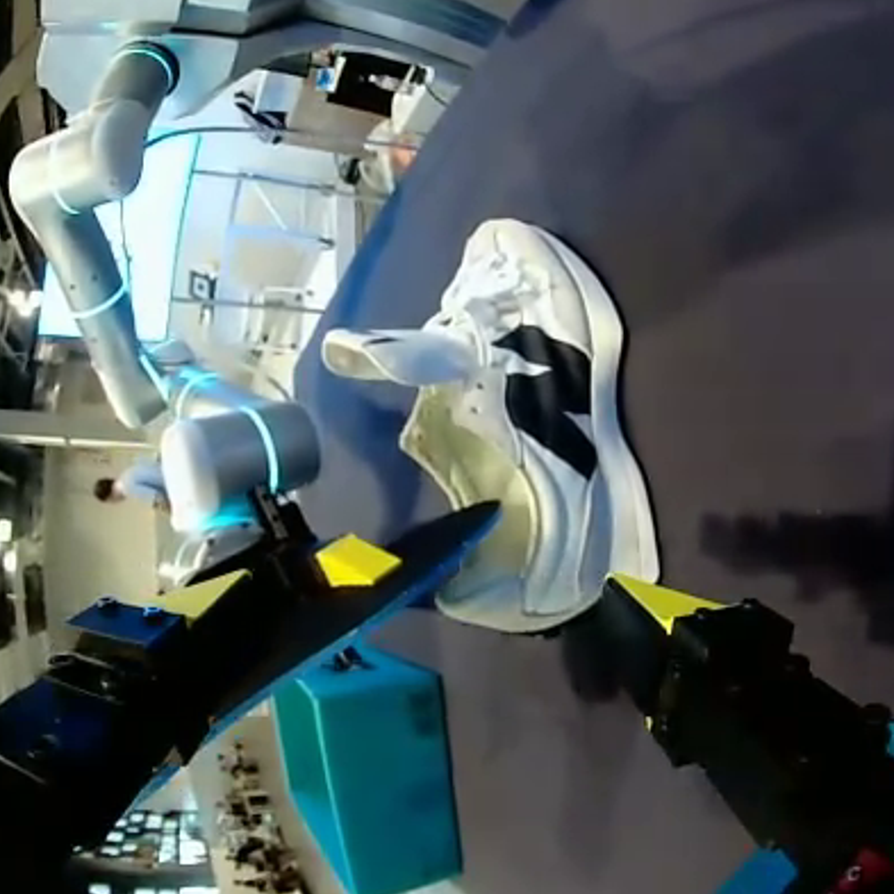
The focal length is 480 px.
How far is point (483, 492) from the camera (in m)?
0.279
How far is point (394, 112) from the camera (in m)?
2.191
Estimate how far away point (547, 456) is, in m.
0.244
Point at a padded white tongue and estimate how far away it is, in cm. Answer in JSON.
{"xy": [406, 356], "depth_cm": 24.2}
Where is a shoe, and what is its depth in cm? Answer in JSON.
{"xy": [512, 367], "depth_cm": 27.1}
